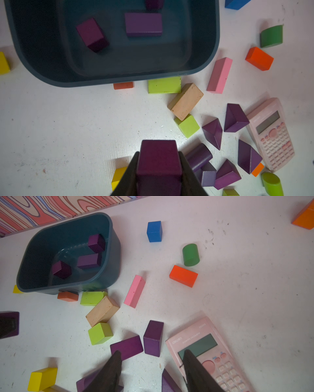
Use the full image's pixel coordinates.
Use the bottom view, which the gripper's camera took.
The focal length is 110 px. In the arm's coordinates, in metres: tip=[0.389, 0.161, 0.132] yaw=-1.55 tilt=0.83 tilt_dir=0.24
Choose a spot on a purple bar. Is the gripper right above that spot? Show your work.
Purple bar: at (126, 347)
Where the gripper would land: (166, 346)
Gap right in the image: about -0.070 m
Gap up in the image: about -0.003 m
Image right, in the arm's axes = (cos(yaw), sin(yaw)) = (cos(-1.55), sin(-1.55)) = (0.021, -1.000)
Image up, in the arm's axes = (-sin(yaw), cos(yaw)) = (1.000, 0.021)
Move = gap right * image right + gap up * image up = -0.070 * (0.021, -1.000) + (-0.003) * (1.000, 0.021) = (-0.004, 0.070) m
New position = tip + move = (0.389, 0.161) + (-0.004, 0.070) = (0.385, 0.231) m
Length of the move = sqrt((-0.004)^2 + 0.070^2) = 0.070 m
Lined up (within 0.02 m)? 0.070 >= 0.02, so no
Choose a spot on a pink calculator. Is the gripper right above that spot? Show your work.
Pink calculator: at (220, 357)
Where the gripper would land: (166, 346)
Gap right in the image: about 0.085 m
Gap up in the image: about -0.013 m
Image right, in the arm's axes = (cos(yaw), sin(yaw)) = (cos(-1.55), sin(-1.55)) = (0.021, -1.000)
Image up, in the arm's axes = (-sin(yaw), cos(yaw)) = (1.000, 0.021)
Move = gap right * image right + gap up * image up = 0.085 * (0.021, -1.000) + (-0.013) * (1.000, 0.021) = (-0.011, -0.085) m
New position = tip + move = (0.389, 0.161) + (-0.011, -0.085) = (0.378, 0.076) m
Length of the move = sqrt((-0.011)^2 + (-0.085)^2) = 0.086 m
Lined up (within 0.02 m)? 0.086 >= 0.02, so no
